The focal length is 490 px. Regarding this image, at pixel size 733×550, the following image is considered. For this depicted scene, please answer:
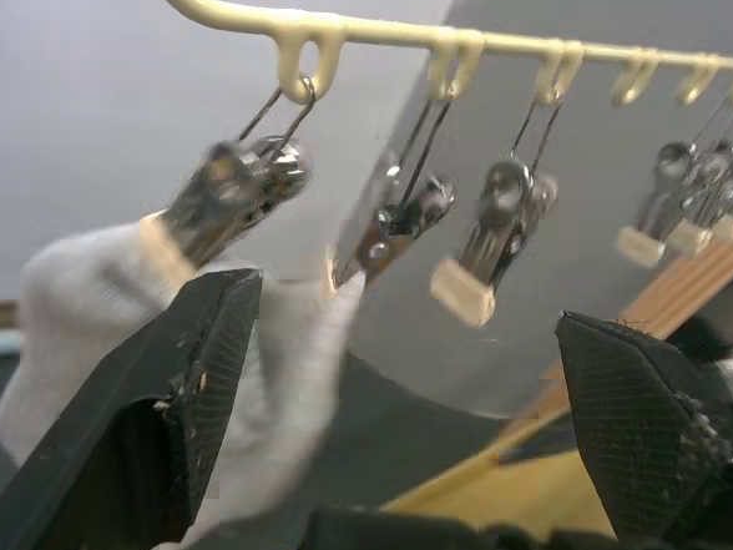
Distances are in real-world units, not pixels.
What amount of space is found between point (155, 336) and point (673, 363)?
0.079 meters

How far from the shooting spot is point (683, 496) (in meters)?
0.063

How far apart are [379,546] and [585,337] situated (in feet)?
0.192

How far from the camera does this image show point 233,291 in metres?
0.086

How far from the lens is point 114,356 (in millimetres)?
69

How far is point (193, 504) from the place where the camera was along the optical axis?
7.0cm

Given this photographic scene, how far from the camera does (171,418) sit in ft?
0.209

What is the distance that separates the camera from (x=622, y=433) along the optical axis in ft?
0.252

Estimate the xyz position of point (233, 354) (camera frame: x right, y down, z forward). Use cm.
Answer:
(-2.3, 1.4, 8.4)

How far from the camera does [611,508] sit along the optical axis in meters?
0.078

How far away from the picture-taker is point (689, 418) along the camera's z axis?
6.8 cm

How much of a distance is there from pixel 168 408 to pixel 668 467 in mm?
69

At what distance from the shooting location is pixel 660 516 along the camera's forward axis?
6.6cm

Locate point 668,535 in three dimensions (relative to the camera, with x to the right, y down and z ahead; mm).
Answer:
(41, 35, 64)

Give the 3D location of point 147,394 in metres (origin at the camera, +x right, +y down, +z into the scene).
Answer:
(-0.028, 0.015, 0.063)
